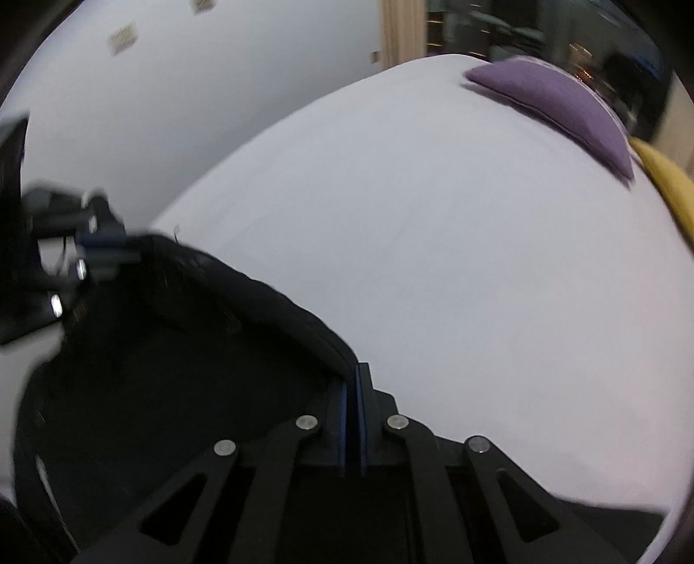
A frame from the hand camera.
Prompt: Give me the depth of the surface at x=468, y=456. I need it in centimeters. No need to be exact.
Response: roughly 6 cm

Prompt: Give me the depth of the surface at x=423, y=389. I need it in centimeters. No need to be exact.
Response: roughly 15 cm

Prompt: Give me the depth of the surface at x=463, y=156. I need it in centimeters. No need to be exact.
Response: roughly 24 cm

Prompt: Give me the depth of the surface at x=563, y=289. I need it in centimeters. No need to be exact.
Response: roughly 17 cm

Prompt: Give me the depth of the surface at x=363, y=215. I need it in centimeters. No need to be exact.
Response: roughly 21 cm

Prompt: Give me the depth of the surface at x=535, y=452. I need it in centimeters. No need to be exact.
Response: roughly 12 cm

